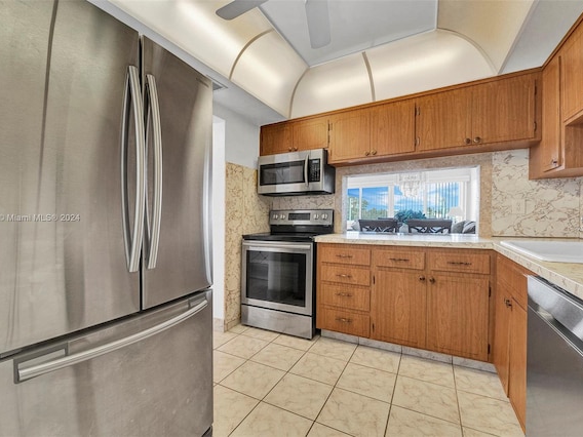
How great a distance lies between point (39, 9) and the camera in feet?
2.39

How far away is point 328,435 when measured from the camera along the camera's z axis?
1448 millimetres

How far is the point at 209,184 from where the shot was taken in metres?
1.36

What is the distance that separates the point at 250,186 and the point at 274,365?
1.82 m

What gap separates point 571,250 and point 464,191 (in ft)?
19.9

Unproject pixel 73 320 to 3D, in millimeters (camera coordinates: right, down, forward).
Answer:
(-652, 305, 796)

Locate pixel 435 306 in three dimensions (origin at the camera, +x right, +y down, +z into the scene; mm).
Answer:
(1092, 671, 2190)

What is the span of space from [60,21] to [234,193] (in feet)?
6.96

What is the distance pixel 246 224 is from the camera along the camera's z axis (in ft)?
9.97

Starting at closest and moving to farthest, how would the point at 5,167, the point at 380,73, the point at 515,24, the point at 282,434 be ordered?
the point at 5,167, the point at 282,434, the point at 515,24, the point at 380,73

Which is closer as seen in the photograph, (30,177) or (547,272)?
(30,177)

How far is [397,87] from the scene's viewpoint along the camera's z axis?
260cm

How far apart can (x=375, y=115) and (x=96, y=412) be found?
9.29ft

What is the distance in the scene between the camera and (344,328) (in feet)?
8.18

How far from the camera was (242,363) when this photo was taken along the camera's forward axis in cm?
212

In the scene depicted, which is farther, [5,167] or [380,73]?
[380,73]

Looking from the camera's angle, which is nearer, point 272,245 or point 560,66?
point 560,66

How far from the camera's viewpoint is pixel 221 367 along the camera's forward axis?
2057 millimetres

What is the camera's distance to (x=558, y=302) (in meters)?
1.03

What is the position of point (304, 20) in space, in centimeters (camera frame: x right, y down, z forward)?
(9, -152, 215)

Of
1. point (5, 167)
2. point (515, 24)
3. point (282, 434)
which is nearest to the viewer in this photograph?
point (5, 167)

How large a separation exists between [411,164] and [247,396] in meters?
2.49

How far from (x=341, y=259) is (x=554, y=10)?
1.99 metres
